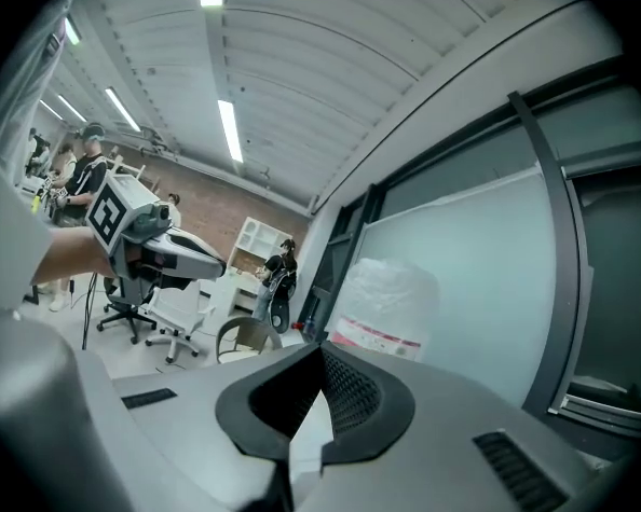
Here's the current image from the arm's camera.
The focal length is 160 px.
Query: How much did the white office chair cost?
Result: I can't tell its price from the photo.
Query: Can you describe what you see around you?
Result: I see a room with a white ribbed ceiling, strip lights, a brick wall and large dark-framed windows on the right. Several people are standing in the background near office chairs and white shelving, and an arm on the left holds a device with a black-and-white square marker. Grey gripper parts with black textured jaws fill the foreground.
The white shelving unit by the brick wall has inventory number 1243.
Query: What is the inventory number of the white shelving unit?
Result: It's 1243.
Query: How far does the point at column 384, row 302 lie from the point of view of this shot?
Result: 0.32 m.
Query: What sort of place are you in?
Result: It looks like an indoor workshop or lab space with a brick wall and strip lights.
